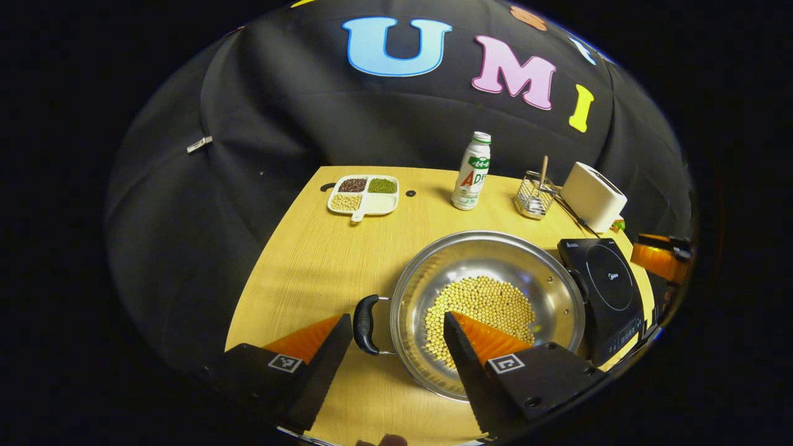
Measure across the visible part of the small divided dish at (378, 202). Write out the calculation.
Real size ~ 16.2 cm
Edge pixels: (328, 198), (398, 198)
Apparent size = 398 - 328 = 70 px
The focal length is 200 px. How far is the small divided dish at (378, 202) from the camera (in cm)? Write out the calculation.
Distance from the camera = focal length * real size / apparent size = 200 * 16.2 / 70 = 46.3 cm
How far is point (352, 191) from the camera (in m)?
0.460
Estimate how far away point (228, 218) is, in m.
0.499
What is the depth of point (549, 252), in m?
0.343
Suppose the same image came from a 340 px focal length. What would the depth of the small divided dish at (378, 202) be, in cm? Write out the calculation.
Distance from the camera = focal length * real size / apparent size = 340 * 16.2 / 70 = 78.7 cm
